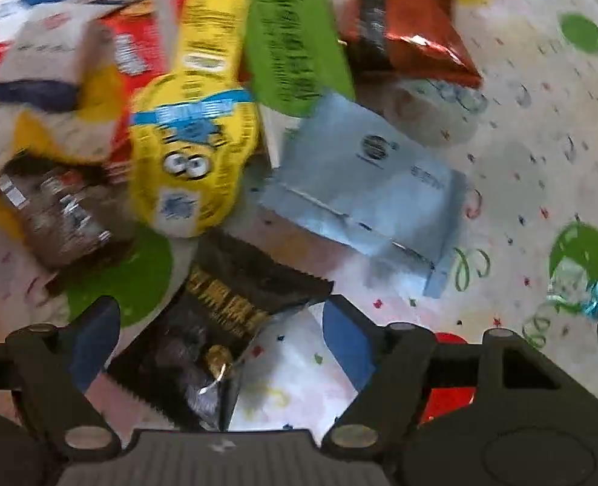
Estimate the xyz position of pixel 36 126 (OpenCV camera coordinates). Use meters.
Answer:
(-0.118, -0.052, 0.175)

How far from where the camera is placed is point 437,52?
0.169 metres

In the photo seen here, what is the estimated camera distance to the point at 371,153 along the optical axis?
0.555ft

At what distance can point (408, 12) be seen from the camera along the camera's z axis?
0.556ft

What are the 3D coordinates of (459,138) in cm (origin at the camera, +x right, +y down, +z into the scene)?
(8.0, -4.8, 20.7)

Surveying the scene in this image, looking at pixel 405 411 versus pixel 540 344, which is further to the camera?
pixel 540 344

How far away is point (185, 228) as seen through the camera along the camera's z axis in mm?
176

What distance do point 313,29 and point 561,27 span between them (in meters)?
0.194

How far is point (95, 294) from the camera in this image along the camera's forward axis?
171 mm

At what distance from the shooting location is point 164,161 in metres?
0.172

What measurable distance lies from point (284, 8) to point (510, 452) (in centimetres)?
17.8

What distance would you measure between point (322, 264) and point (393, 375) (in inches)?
3.97

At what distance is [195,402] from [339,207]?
84 mm

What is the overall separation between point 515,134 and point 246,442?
0.683 ft

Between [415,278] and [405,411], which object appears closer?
[405,411]

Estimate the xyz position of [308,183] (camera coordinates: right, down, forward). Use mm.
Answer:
(4, -21, 164)

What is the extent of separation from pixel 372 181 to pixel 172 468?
0.132 metres

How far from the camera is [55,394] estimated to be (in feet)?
0.223

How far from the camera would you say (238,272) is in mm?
147

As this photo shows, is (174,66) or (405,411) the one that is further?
(174,66)

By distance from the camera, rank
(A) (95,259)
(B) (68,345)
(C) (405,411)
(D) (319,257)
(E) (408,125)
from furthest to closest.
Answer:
1. (E) (408,125)
2. (D) (319,257)
3. (A) (95,259)
4. (B) (68,345)
5. (C) (405,411)

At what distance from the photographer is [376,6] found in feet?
0.571

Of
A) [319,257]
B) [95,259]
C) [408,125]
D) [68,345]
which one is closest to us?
[68,345]
